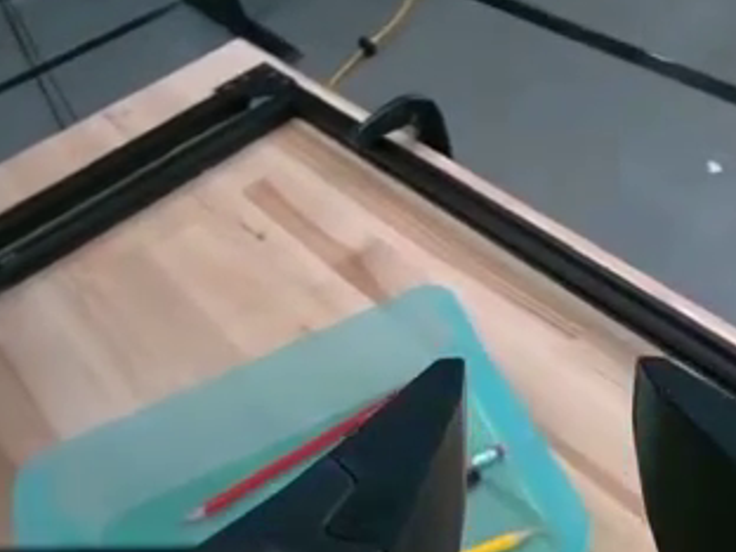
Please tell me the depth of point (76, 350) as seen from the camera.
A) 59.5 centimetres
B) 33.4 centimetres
A)
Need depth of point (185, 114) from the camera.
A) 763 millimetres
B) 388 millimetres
A)
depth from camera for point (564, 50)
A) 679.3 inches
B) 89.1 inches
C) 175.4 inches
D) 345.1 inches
B)
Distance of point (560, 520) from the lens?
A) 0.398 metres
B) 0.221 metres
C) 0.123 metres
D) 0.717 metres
A)
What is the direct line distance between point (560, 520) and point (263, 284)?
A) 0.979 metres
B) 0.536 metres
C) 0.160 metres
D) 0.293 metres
D)
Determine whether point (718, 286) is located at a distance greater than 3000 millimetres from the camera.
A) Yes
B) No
B)
